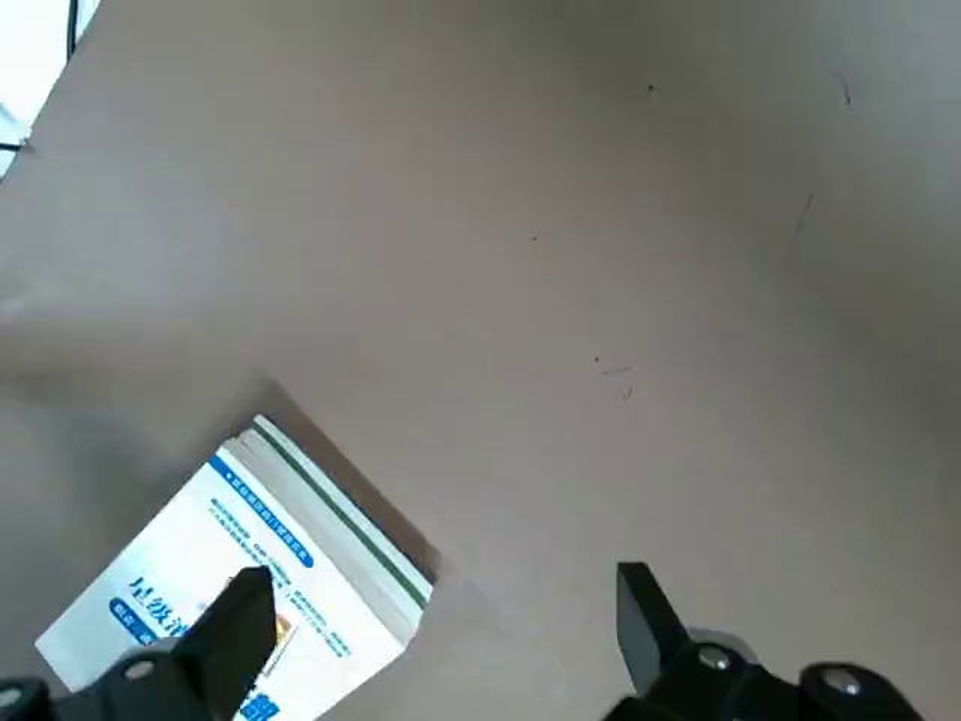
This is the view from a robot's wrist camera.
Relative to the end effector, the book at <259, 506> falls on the left.
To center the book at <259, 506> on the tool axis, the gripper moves 13.0cm to the left and 5.7cm down.
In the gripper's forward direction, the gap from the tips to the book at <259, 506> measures 19.5cm.
